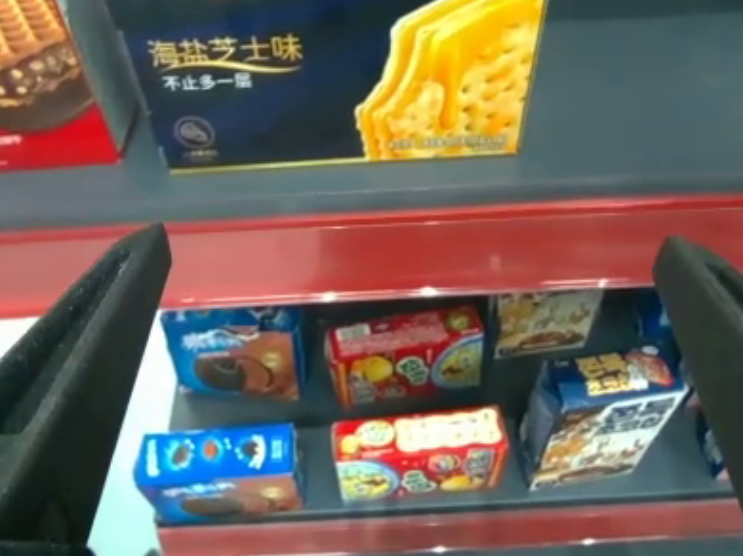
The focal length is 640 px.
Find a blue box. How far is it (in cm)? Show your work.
Pixel: (322, 48)
Opposite edges: (130, 54), (536, 54)
Apparent size = 536 - 130 = 406 px
Physical size ≈ 15.5 cm
Distance = focal length · physical size / apparent size = 640 · 15.5 / 406 = 24.4 cm
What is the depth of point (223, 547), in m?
0.623
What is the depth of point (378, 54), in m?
0.242
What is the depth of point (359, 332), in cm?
62.2
